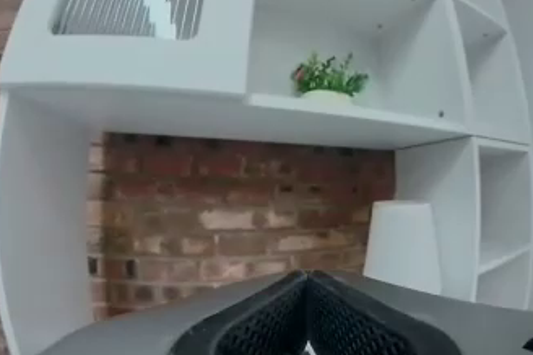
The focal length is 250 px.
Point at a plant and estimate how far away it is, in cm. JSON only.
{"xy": [330, 77], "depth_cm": 47.9}
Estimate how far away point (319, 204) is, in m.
0.603
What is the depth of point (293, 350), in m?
0.088
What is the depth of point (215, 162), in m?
0.533
